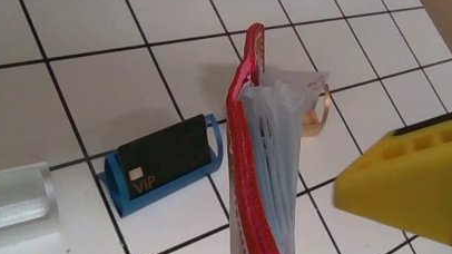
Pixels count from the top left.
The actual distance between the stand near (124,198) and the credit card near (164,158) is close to 1.9 in.
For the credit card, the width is 1.7 in.
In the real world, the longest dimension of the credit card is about 3.1 in.
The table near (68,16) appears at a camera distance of 16.5 in.
